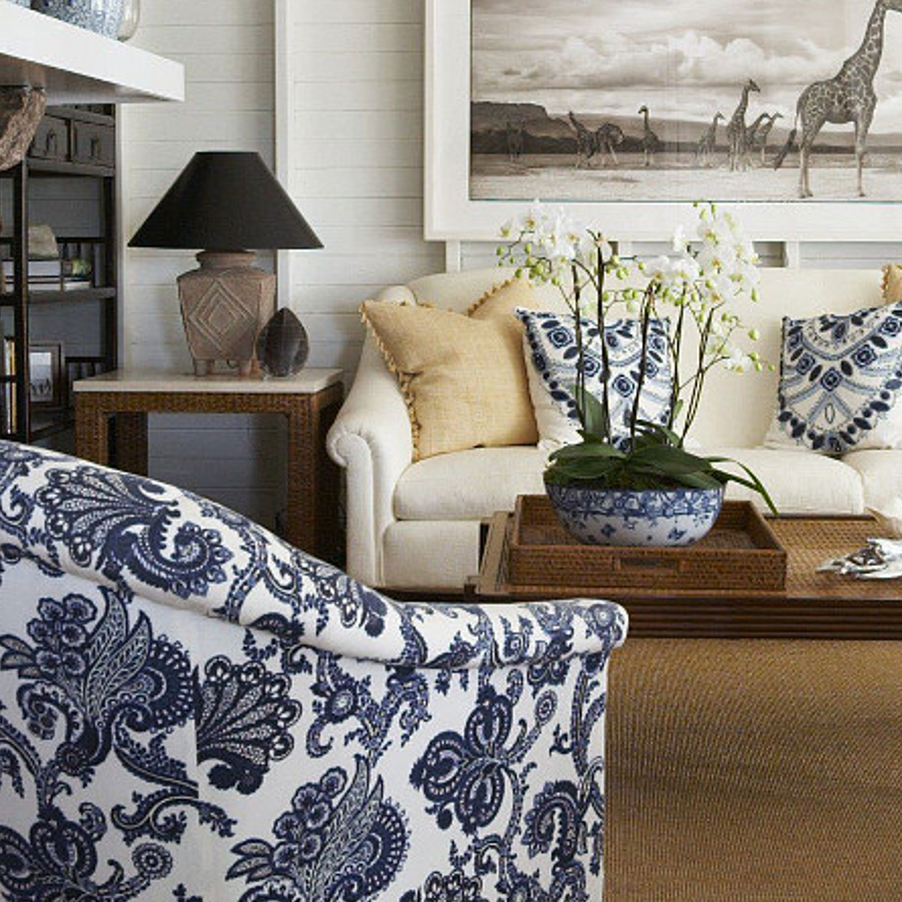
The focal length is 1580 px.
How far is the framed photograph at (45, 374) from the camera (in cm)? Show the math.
Endpoints: (45, 344), (45, 405)
True span: about 18.7 cm
Span in the image = 405 - 344 = 61 px
Distance from the camera = focal length * true span / span in the image = 1580 * 18.7 / 61 = 484.4 cm
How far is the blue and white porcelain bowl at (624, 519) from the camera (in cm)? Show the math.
Endpoints: (548, 500), (723, 505)
True span: about 33.3 cm
Span in the image = sqrt((723 - 548)^2 + (505 - 500)^2) = 175 px
Distance from the camera = focal length * true span / span in the image = 1580 * 33.3 / 175 = 300.7 cm
